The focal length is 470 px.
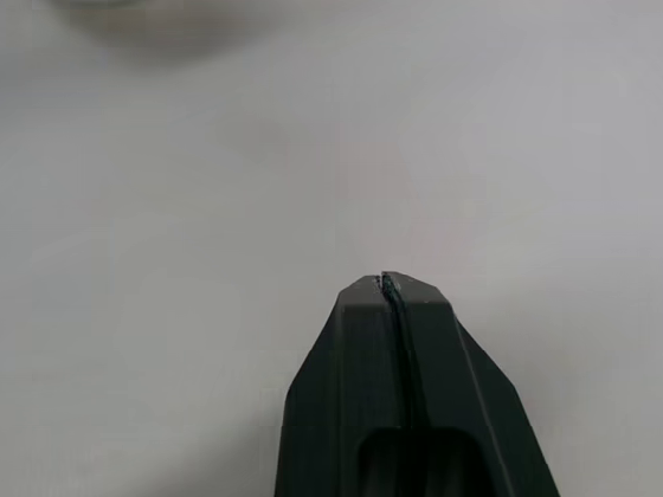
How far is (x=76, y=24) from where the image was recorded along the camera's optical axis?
0.160 m

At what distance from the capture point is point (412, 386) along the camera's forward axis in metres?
0.061

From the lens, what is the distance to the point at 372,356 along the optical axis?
2.52 inches

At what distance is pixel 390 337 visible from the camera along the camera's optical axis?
67 millimetres

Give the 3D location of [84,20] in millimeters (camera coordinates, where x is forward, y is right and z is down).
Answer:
(161, -85, -79)

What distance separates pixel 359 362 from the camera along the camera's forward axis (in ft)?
0.207

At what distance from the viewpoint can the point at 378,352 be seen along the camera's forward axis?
2.55 inches

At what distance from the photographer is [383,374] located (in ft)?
0.203

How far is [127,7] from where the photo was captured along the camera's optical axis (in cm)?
16.7

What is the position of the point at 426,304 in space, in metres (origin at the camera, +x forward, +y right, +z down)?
(0.071, 0.015, 0.009)

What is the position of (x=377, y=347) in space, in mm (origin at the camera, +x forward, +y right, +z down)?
(66, 6, 14)

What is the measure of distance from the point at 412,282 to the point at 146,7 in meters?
0.151

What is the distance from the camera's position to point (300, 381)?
6.4 cm
